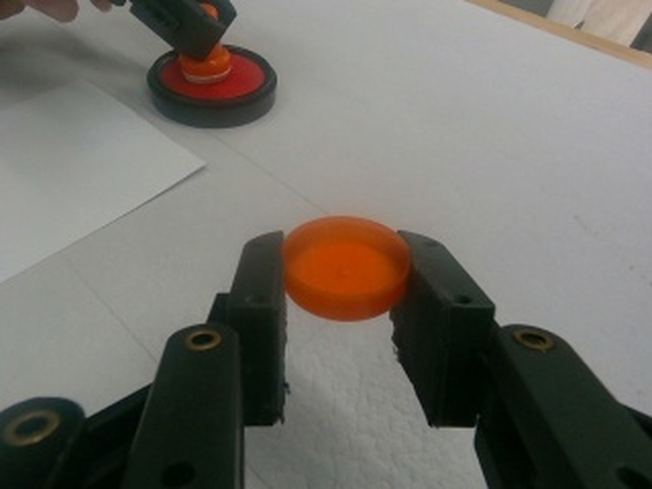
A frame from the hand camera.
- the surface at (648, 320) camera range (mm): 175
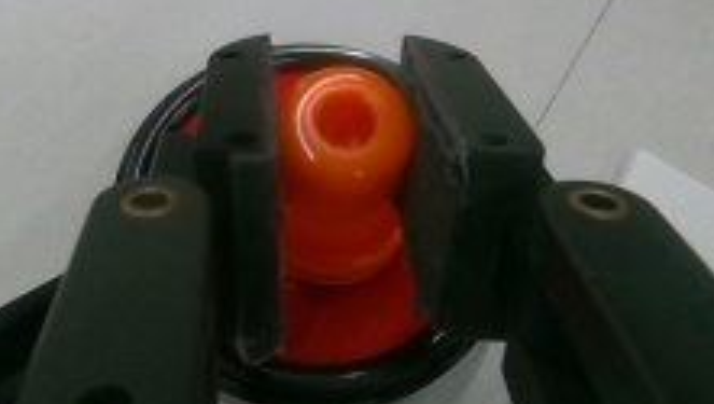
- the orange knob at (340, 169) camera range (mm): 98
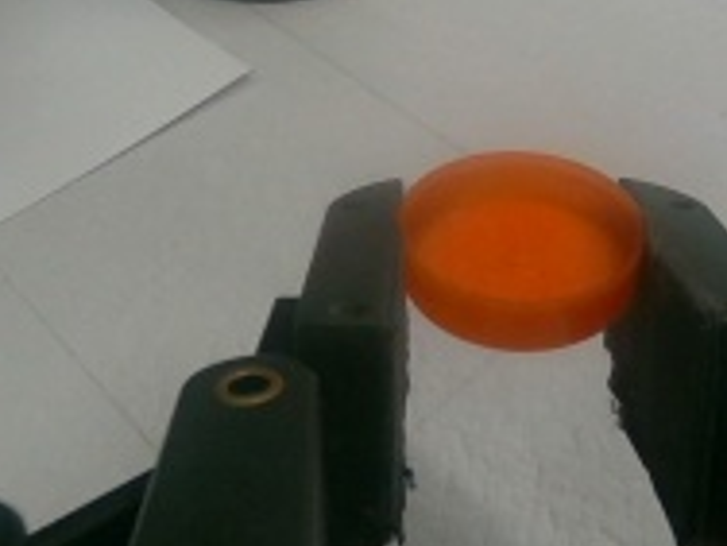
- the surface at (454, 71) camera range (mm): 209
